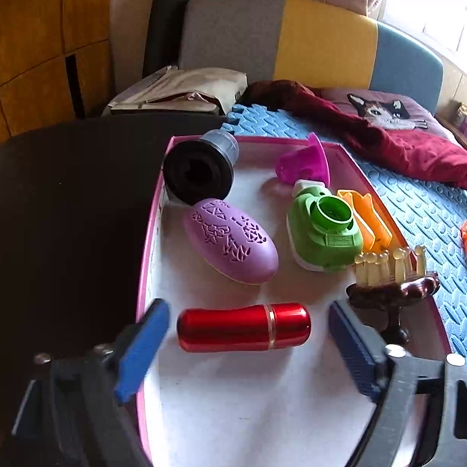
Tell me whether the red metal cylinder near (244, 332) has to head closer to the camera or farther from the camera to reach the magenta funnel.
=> farther
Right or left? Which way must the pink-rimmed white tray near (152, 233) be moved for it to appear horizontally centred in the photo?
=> right
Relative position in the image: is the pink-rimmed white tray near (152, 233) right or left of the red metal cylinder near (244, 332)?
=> left
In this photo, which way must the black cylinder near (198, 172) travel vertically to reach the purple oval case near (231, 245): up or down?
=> down
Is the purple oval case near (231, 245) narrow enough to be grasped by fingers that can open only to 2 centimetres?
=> no
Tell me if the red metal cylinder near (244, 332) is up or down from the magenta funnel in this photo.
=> down
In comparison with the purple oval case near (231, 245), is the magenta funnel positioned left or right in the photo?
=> right
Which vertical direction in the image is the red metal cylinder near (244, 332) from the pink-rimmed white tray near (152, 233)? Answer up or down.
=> down
